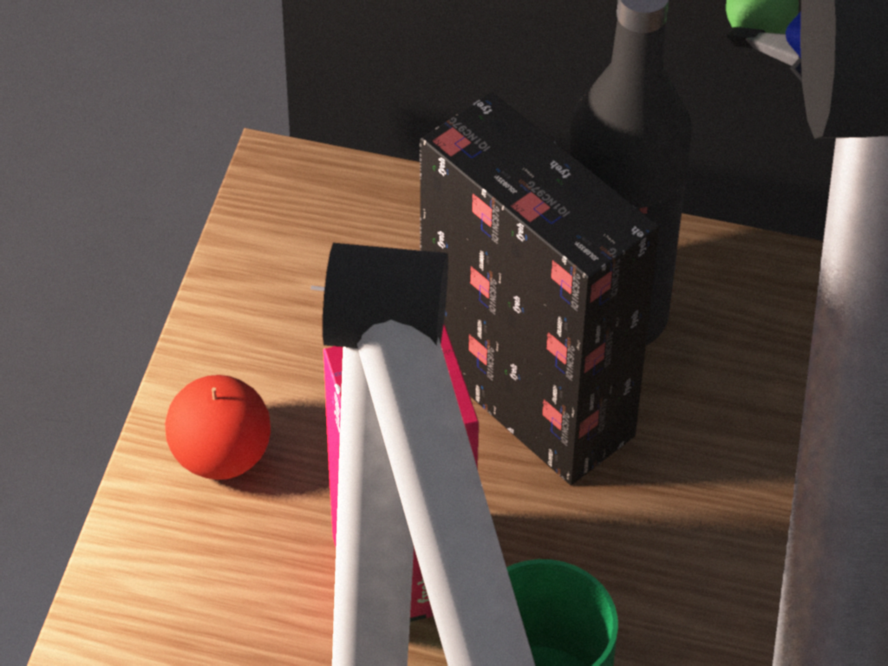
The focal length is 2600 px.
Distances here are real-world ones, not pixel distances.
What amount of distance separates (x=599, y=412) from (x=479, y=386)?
99 mm

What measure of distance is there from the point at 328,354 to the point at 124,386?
136.3 centimetres

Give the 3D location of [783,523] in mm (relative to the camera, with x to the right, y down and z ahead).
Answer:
(218, 122, 1672)

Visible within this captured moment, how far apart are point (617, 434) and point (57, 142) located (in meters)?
1.501

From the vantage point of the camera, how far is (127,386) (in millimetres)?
2834

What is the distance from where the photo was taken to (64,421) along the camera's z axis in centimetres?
280.5

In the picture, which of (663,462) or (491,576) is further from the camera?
(663,462)

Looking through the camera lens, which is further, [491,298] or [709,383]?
[709,383]

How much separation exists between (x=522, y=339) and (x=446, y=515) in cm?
39.3

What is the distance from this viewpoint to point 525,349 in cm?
163.1

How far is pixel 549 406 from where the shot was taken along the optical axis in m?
1.648

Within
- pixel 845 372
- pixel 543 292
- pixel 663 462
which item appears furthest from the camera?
pixel 663 462

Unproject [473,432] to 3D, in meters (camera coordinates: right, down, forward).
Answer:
(0.017, 0.056, 1.480)

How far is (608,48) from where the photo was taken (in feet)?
6.267

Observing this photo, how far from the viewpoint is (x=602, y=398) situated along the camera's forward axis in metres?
1.637

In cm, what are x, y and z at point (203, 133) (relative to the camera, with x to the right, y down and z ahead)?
(-28.3, -23.4, 306.0)

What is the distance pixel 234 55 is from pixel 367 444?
1.874 metres

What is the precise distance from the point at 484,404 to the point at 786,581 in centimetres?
43.1

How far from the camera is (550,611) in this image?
1577mm

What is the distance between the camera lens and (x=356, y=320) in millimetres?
1275

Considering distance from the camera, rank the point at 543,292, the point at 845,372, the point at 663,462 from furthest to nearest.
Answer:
the point at 663,462, the point at 543,292, the point at 845,372

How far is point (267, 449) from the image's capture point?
1705mm

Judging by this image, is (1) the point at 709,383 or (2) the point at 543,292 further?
(1) the point at 709,383
